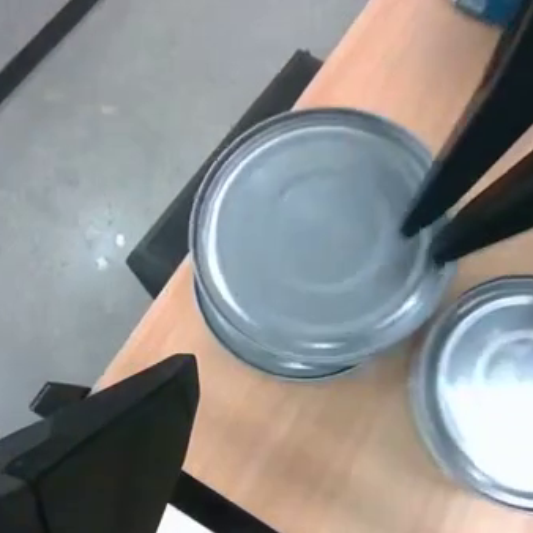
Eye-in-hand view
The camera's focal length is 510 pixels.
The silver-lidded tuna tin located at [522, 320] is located 88 mm from the end effector's fingertips.
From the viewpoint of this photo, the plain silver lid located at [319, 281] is 158 mm away.
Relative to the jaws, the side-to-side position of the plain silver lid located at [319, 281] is 15 mm to the left.
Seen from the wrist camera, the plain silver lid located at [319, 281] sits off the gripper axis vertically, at 3 mm up.
